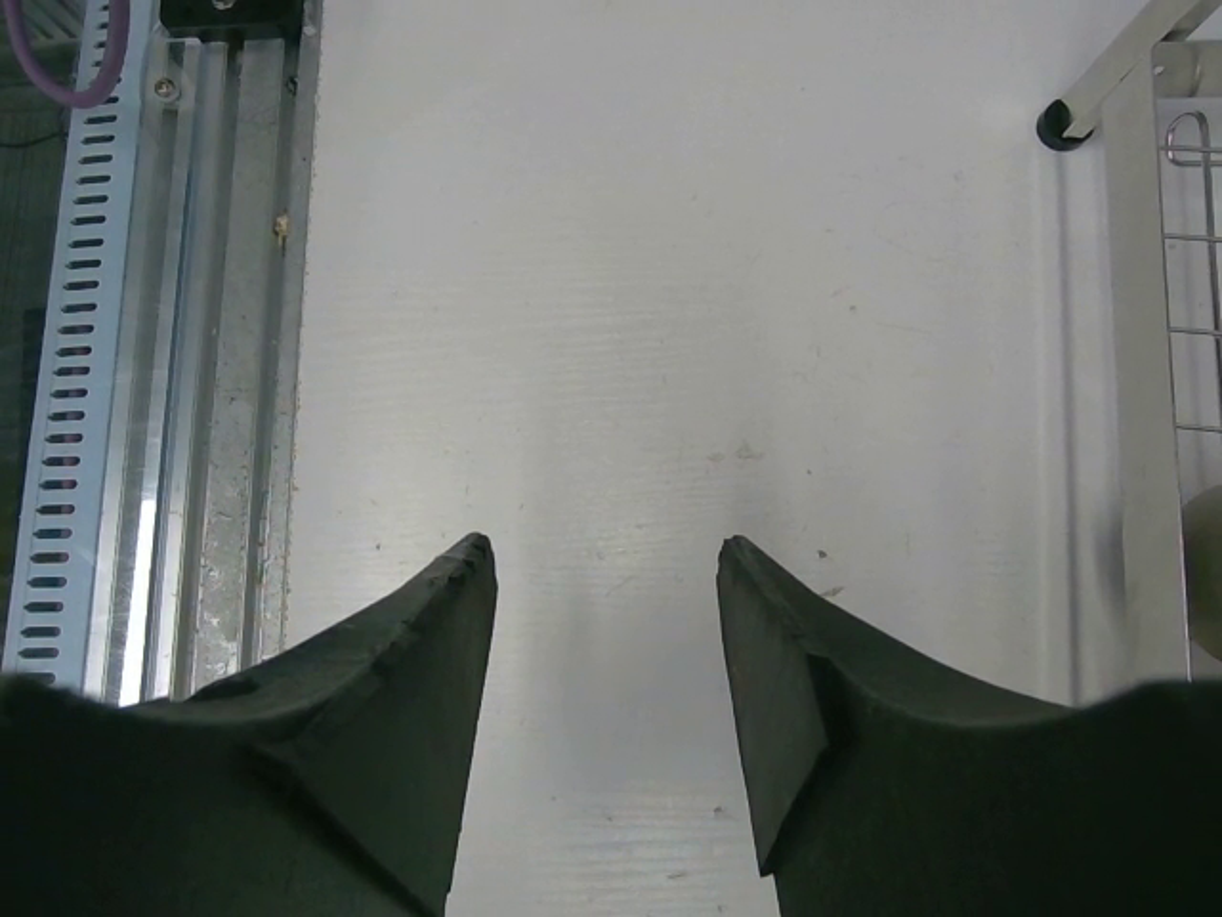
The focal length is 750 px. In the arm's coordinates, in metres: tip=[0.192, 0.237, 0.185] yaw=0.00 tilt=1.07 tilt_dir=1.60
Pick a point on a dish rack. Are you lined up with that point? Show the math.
Dish rack: at (1152, 90)
Where the gripper would land if it went straight down: (632, 579)
Offset right in the image ≈ 0.195 m
Offset up in the image ≈ 0.175 m
Image right, in the arm's axes = (cos(yaw), sin(yaw)) = (cos(0.00), sin(0.00)) = (1.000, 0.000)
Image up, in the arm's axes = (-sin(yaw), cos(yaw)) = (0.000, 1.000)
Move = offset right · image right + offset up · image up = 0.195 · (1.000, 0.000) + 0.175 · (0.000, 1.000) = (0.195, 0.175) m
Target = tip + move = (0.192, 0.237) + (0.195, 0.175) = (0.387, 0.412) m
Length of the move = √(0.195² + 0.175²) = 0.262 m
Lined up (within 0.02 m)? 0.262 ≥ 0.02, so no
